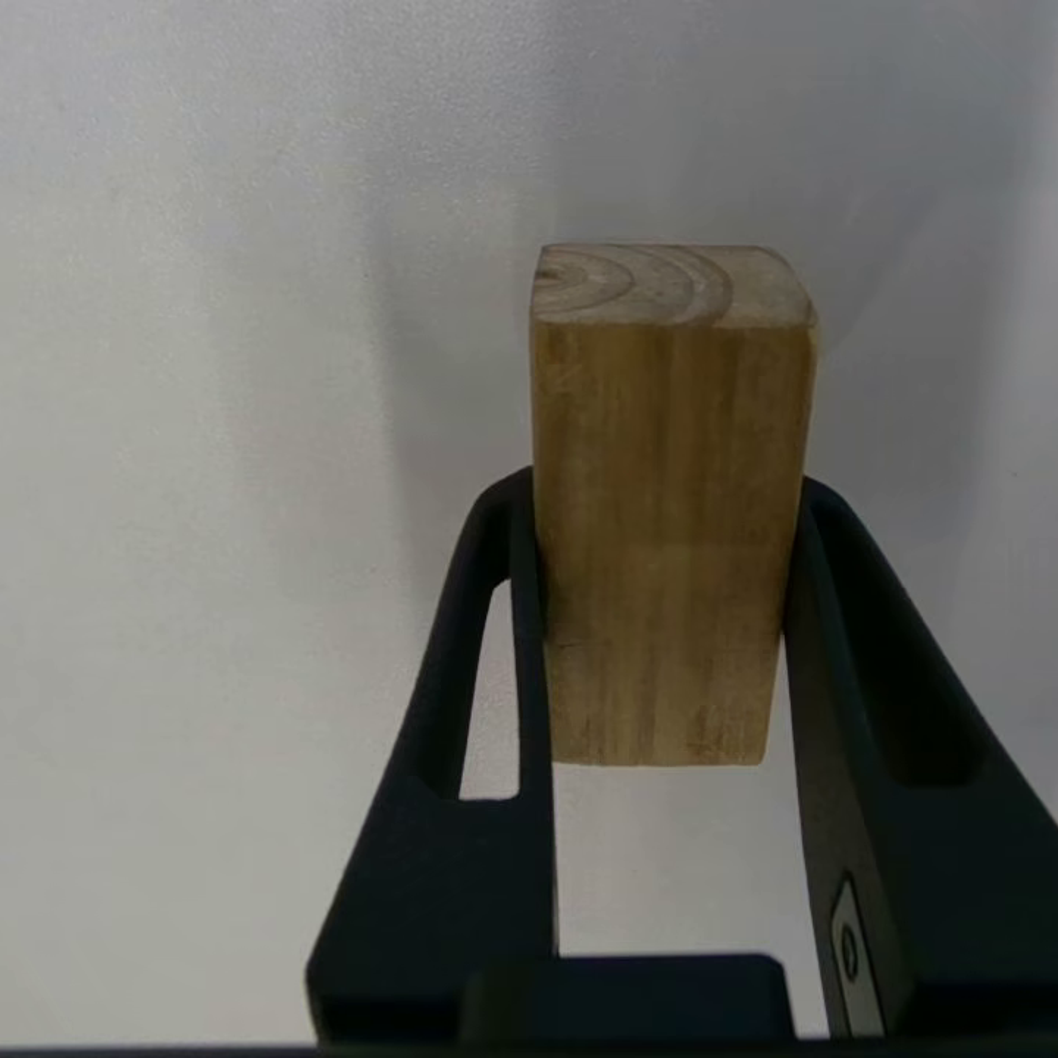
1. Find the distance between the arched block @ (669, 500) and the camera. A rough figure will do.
Depth: 10 cm.
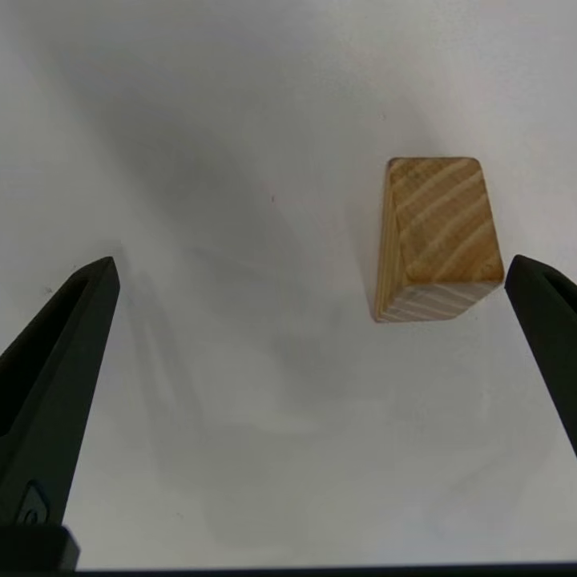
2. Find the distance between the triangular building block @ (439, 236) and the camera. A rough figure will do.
Depth: 13 cm.
